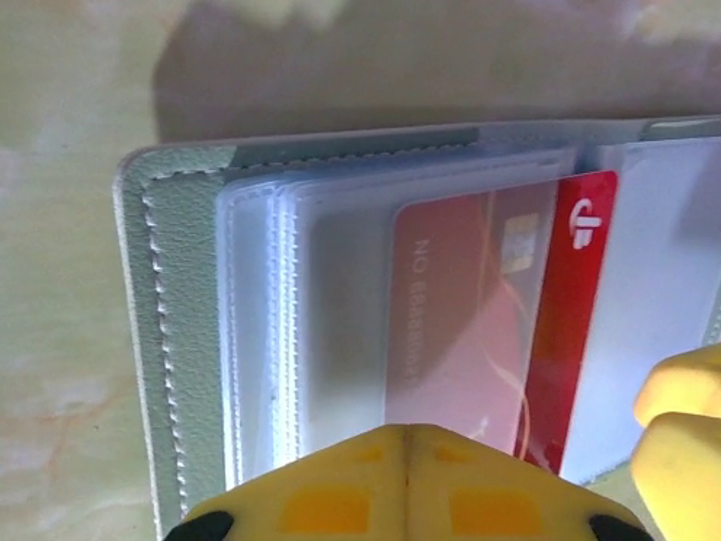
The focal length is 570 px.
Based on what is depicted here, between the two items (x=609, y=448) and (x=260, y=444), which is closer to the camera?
(x=260, y=444)

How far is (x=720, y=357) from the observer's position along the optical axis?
0.116 m

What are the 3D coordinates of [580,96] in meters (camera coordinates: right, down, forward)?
(0.044, -0.035, 0.109)

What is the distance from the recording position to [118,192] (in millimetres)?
72

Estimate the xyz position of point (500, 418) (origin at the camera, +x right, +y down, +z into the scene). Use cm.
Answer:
(3.0, 3.1, 12.0)

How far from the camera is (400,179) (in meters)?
0.084

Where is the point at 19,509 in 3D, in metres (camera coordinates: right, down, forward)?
(-0.049, 0.034, 0.088)

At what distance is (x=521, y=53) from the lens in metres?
0.098

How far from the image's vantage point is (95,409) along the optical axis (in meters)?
0.087

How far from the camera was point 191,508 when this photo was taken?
0.307 feet

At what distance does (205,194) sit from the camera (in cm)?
7.4

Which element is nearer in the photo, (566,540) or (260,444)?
(566,540)

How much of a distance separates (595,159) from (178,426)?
0.090 metres

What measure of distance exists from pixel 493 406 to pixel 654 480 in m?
0.032

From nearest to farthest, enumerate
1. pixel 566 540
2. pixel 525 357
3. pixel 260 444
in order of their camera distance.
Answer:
pixel 566 540, pixel 260 444, pixel 525 357

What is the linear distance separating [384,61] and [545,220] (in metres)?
0.042

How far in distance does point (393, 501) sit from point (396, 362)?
3.1 centimetres

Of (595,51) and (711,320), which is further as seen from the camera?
(711,320)

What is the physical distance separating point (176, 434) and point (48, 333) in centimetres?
2.3

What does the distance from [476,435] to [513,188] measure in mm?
52

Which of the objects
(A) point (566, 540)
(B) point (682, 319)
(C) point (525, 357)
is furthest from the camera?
(B) point (682, 319)

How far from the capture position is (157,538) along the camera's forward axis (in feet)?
0.319

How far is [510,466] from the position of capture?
0.075 meters
